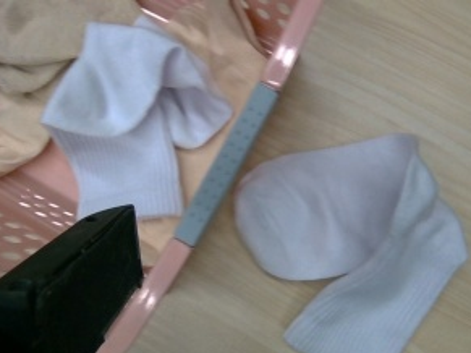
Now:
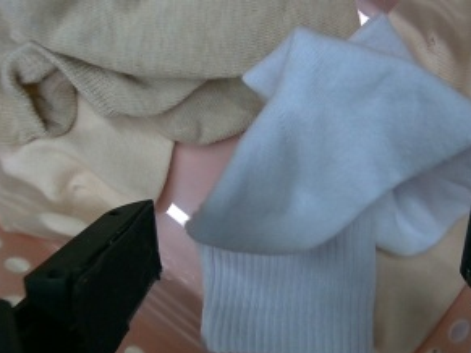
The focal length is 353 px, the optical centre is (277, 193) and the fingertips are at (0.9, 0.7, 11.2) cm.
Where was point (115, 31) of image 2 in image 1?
[9, 43]
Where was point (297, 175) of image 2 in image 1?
[104, 95]
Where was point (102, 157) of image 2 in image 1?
[11, 121]
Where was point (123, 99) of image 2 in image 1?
[18, 81]
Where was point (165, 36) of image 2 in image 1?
[35, 42]
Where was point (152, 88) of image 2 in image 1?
[35, 73]
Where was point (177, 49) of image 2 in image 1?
[41, 47]
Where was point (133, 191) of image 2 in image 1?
[31, 138]
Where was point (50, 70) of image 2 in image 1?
out of view
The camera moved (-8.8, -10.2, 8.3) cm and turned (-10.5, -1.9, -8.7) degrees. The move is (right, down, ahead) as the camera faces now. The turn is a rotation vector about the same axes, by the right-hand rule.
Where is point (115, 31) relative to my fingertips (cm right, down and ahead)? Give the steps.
Match in image 1: (9, 43)
Lens distortion: small
With the camera's turn undone = (9, 43) rotated by (10.5, 1.9, 8.7) degrees = (31, -79)
Shift in y = -79 - 31 = -110 px
Pixels from centre = -79 - 193 = -272 px
Depth = (focal length * move down - pixels from centre * move ahead) / shift = (353 * (-10.2) - (-272) * 8.3) / (-110) = (-3600.6 - (-2257.6)) / (-110) = -1343 / (-110) = 12.2 cm
Right of the camera = (x - centre x) * depth / focal length = (115 - 277) * 12.2 / 353 = -5.6 cm
Down from the camera = (y - centre y) * depth / focal length = (31 - 193) * 12.2 / 353 = -5.6 cm
From the fingertips = (right, down, depth) - fingertips = (-5.6, -5.6, 12.2) - (0.9, 0.7, 11.2) = (-6.5, -6.3, 1.0) cm
Is that point where the fingertips would close? no
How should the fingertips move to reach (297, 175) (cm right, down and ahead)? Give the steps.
Match in image 1: (104, 95)
Lens distortion: small
With the camera's turn undone = (104, 95) rotated by (10.5, 1.9, 8.7) degrees = (128, -4)
Shift in y = -4 - 175 = -179 px
Pixels from centre = -4 - 193 = -197 px
Depth = (focal length * move down - pixels from centre * move ahead) / shift = (353 * (-10.2) - (-197) * 8.3) / (-179) = (-3600.6 - (-1635.1)) / (-179) = -1965.5 / (-179) = 11.0 cm
Right of the camera = (x - centre x) * depth / focal length = (297 - 277) * 11.0 / 353 = 0.6 cm
Down from the camera = (y - centre y) * depth / focal length = (175 - 193) * 11.0 / 353 = -0.6 cm
From the fingertips = (right, down, depth) - fingertips = (0.6, -0.6, 11.0) - (0.9, 0.7, 11.2) = (-0.3, -1.3, -0.2) cm
Is that point where the fingertips would close? maybe
